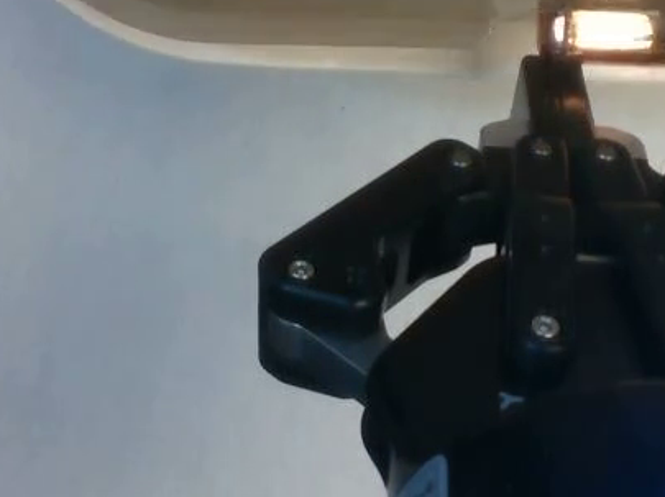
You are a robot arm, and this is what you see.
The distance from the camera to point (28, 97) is 0.451 m.
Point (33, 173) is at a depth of 0.464 m.
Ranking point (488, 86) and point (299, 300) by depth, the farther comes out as point (488, 86).
